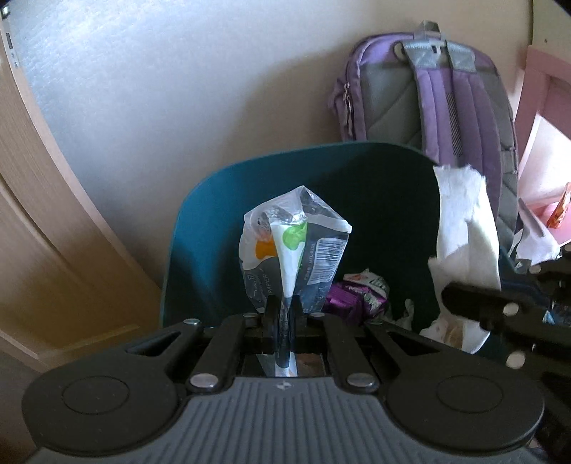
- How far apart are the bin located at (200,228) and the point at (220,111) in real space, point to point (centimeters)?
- 25.7 cm.
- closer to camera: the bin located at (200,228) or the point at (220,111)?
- The bin located at (200,228).
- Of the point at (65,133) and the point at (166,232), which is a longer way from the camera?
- The point at (166,232).
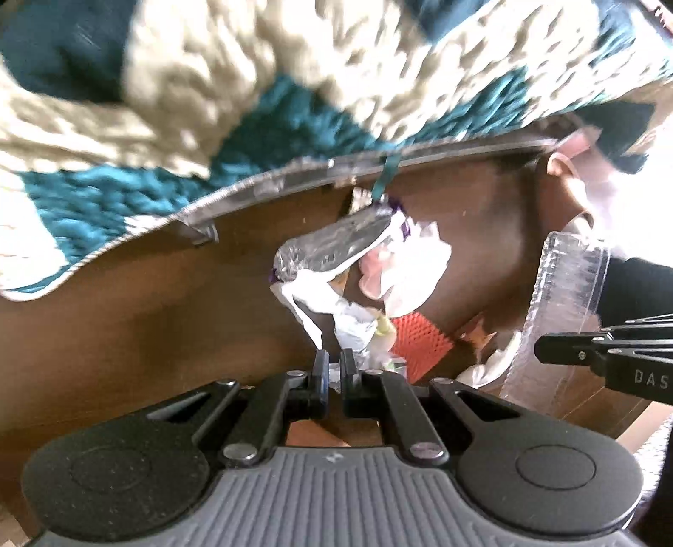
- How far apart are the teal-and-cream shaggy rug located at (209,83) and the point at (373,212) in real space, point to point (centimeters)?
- 24.6 cm.
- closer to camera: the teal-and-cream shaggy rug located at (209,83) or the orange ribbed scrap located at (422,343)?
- The teal-and-cream shaggy rug.
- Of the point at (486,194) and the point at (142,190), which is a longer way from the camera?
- The point at (486,194).
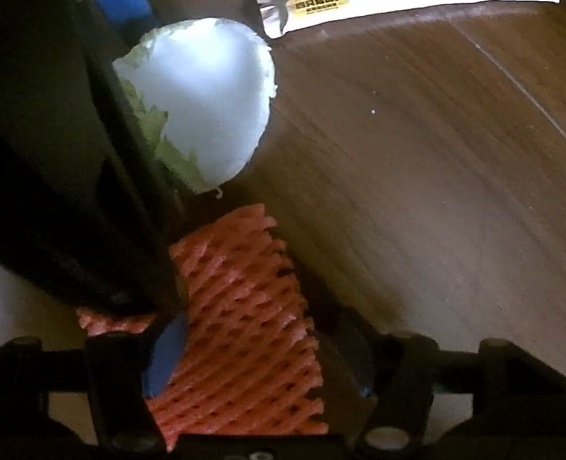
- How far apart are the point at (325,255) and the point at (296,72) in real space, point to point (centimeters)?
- 7.3 cm.
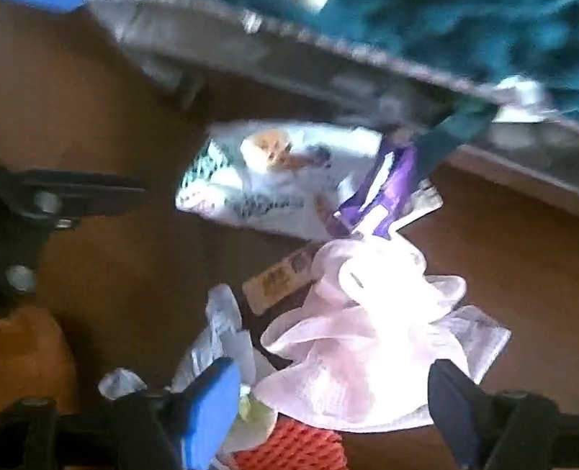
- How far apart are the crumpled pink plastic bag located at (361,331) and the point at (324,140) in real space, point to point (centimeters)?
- 10.7 cm.
